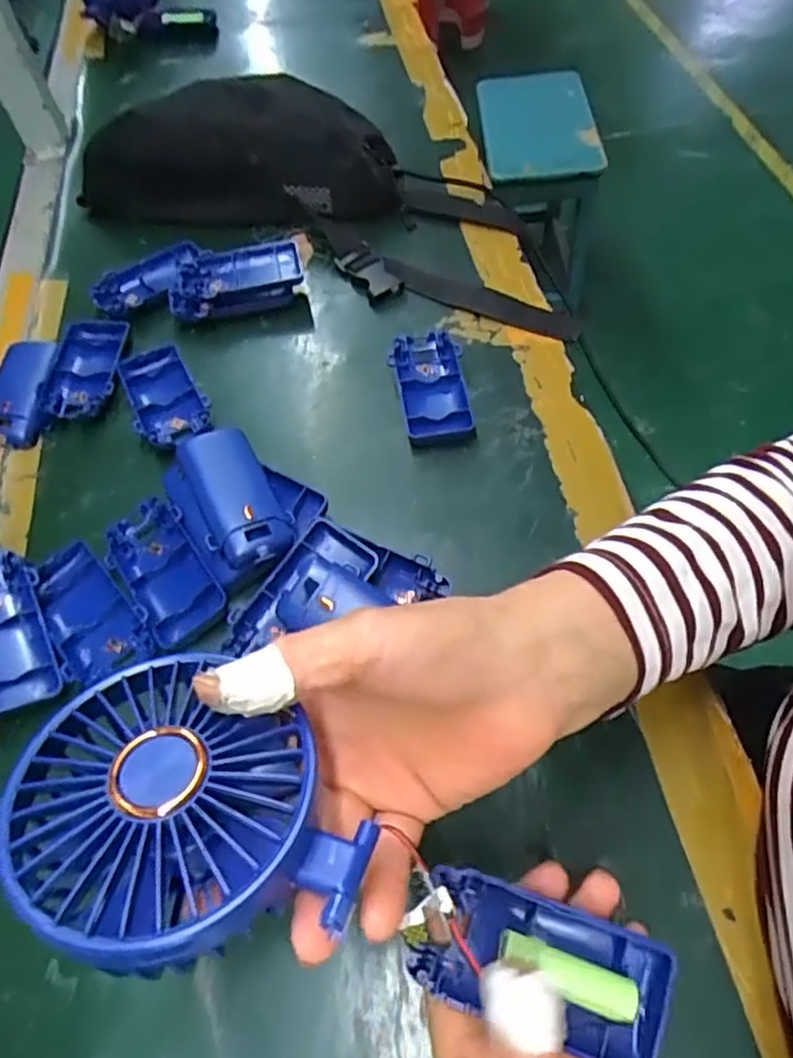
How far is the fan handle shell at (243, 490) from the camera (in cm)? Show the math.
Edges: (207, 433), (267, 562)
Real span ≈ 8.5 cm
Span in pixels = √((267 − 207)² + (562 − 433)²) = 142 px
Focal length ≈ 670 px
Distance from the camera = focal length × real span ÷ span in pixels = 670 × 8.5 ÷ 142 = 40.1 cm
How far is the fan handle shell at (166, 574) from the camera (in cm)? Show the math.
Edges: (126, 518), (199, 639)
Real span ≈ 8.2 cm
Span in pixels = √((199 − 126)² + (639 − 518)²) = 141 px
Distance from the camera = focal length × real span ÷ span in pixels = 670 × 8.2 ÷ 141 = 39.0 cm
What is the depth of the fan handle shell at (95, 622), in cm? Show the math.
Edges: (57, 553), (116, 671)
Real span ≈ 7.5 cm
Span in pixels = √((116 − 57)² + (671 − 553)²) = 132 px
Distance from the camera = focal length × real span ÷ span in pixels = 670 × 7.5 ÷ 132 = 38.1 cm
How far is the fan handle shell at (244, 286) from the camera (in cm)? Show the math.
Edges: (168, 295), (303, 270)
Real span ≈ 10.7 cm
Span in pixels = √((303 − 168)² + (295 − 270)²) = 137 px
Distance from the camera = focal length × real span ÷ span in pixels = 670 × 10.7 ÷ 137 = 52.3 cm
